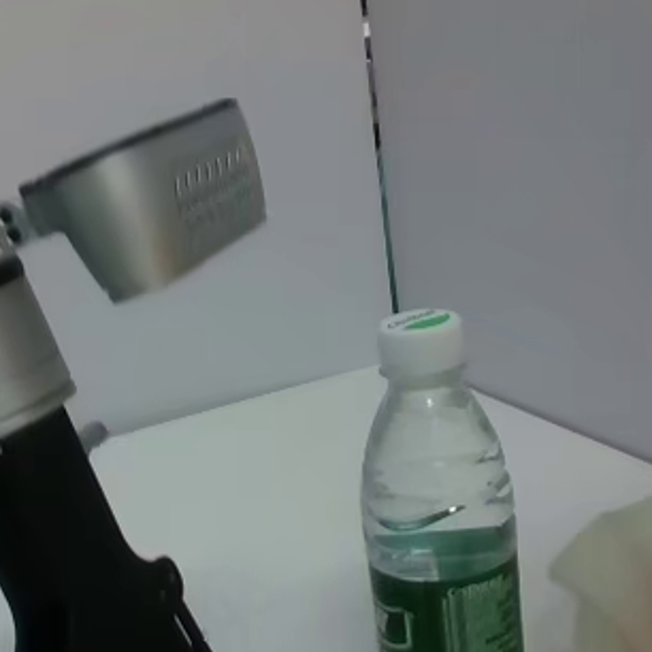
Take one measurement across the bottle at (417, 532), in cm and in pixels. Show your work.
Actual size ≈ 5.8 cm
Edges: (365, 538), (515, 523)
Size in the image = sqrt((515 - 365)^2 + (538 - 523)^2) = 151 px
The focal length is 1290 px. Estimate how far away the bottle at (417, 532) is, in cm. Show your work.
Distance = focal length * actual size / size in the image = 1290 * 5.8 / 151 = 49.5 cm
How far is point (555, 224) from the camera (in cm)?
78.7
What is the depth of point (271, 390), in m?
1.00
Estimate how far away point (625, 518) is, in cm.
57.9
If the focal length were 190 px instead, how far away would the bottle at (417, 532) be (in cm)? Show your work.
Distance = focal length * actual size / size in the image = 190 * 5.8 / 151 = 7.3 cm
